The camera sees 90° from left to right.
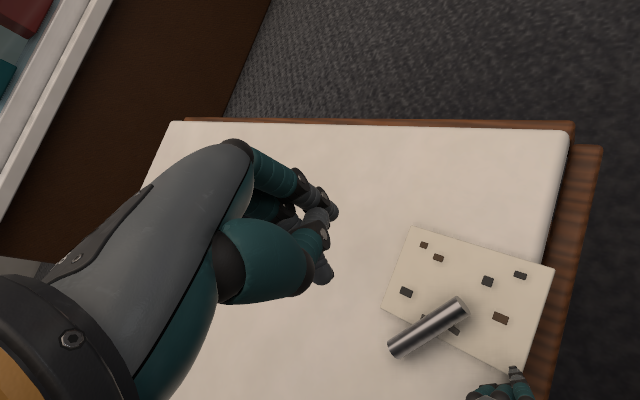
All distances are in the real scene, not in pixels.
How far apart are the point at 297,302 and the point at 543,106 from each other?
1242 mm

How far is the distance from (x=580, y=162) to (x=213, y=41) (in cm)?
255.9

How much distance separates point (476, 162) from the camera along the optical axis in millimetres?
459

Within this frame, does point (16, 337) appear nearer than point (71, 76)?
Yes

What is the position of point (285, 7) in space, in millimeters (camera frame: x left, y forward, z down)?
(277, 2594, -1543)

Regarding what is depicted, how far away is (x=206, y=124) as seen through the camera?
0.948 metres

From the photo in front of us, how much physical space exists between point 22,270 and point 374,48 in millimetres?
4691

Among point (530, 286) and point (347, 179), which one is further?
point (347, 179)

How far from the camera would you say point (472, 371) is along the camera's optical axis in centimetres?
38.2

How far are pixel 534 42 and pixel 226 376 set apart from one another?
63.75 inches

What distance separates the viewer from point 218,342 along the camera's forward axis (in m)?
0.634

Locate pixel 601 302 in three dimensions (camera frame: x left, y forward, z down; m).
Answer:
(-0.839, 0.965, 0.306)

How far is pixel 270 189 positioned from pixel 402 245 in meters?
0.361

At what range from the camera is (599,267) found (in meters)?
0.993

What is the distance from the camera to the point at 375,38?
74.21 inches

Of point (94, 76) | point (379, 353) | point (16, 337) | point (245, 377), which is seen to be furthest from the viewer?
point (94, 76)

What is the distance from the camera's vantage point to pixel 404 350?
409 millimetres

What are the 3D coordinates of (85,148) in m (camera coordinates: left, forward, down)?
(1.400, 1.932, -0.308)

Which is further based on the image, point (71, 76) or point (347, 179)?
point (71, 76)

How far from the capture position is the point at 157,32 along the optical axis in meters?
2.120

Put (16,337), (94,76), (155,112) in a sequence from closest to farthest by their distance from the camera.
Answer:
(16,337)
(94,76)
(155,112)

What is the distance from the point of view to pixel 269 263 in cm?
10.3

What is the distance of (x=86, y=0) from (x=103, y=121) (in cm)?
67.1
